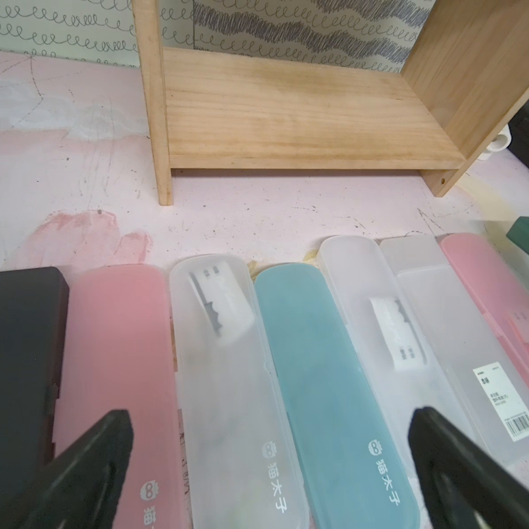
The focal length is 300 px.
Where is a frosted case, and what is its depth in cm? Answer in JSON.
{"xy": [245, 478], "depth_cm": 19.9}
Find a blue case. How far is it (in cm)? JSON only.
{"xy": [360, 494], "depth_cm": 20.8}
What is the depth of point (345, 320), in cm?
29.0
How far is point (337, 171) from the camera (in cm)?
42.9
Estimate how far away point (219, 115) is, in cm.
33.2
